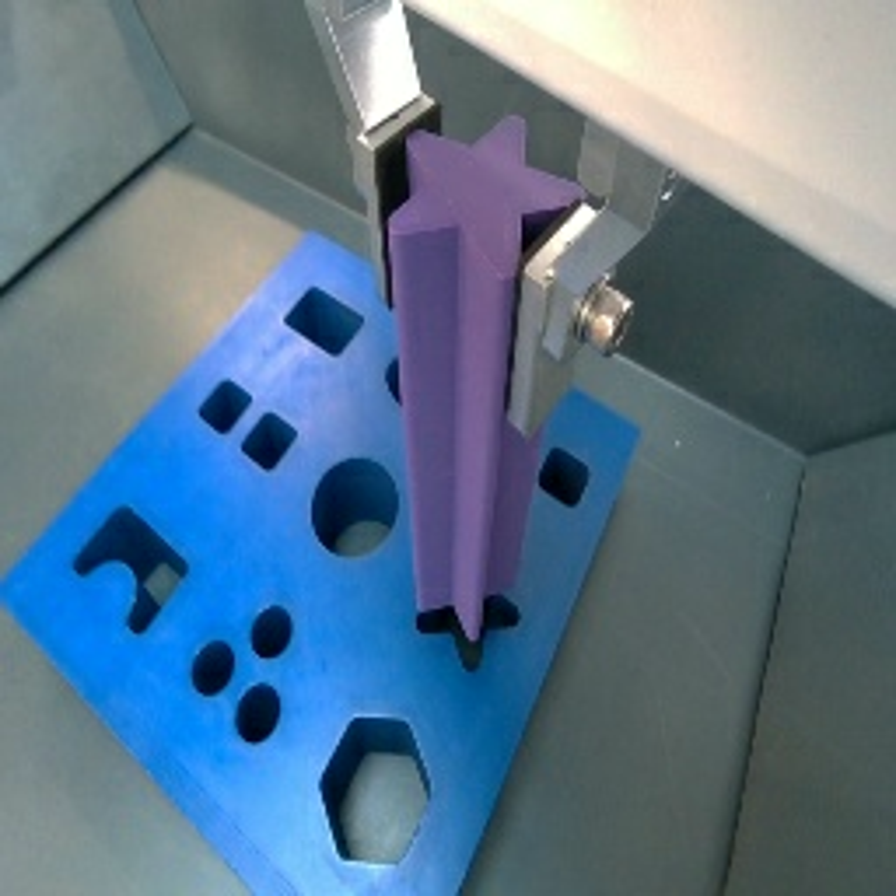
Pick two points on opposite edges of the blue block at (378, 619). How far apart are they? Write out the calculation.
Physical span ≈ 22.8 cm
Edges: (109, 457), (529, 710)
Span in the image = √((529 - 109)² + (710 - 457)²) = 490 px
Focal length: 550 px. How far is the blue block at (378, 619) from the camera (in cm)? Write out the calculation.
Depth = focal length · physical span / span in the image = 550 · 22.8 / 490 = 25.6 cm
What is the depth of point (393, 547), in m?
0.258
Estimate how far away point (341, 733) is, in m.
0.222
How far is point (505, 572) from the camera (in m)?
0.196
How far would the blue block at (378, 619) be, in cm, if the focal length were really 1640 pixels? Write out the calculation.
Depth = focal length · physical span / span in the image = 1640 · 22.8 / 490 = 76.3 cm
